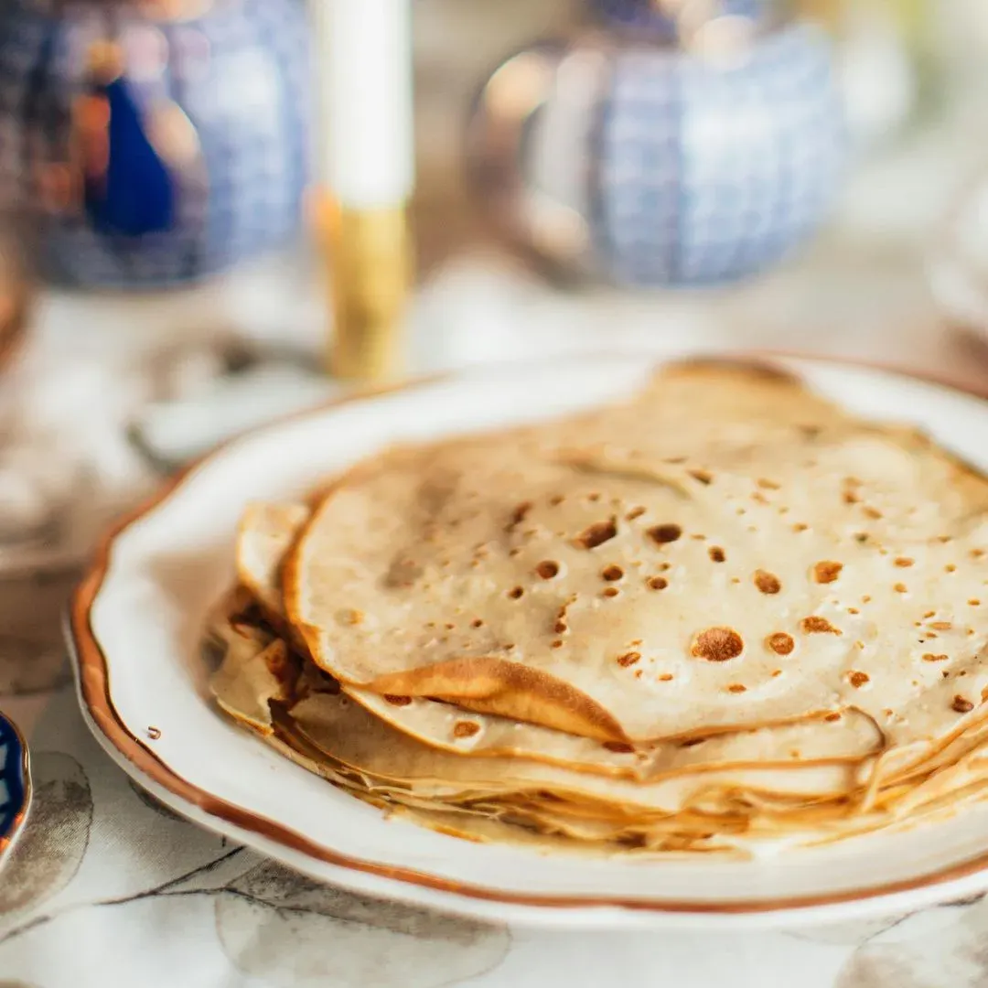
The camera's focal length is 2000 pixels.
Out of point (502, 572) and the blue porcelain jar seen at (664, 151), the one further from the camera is the blue porcelain jar seen at (664, 151).
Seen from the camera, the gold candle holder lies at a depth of 25.1 in.
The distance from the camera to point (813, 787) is 16.8 in.
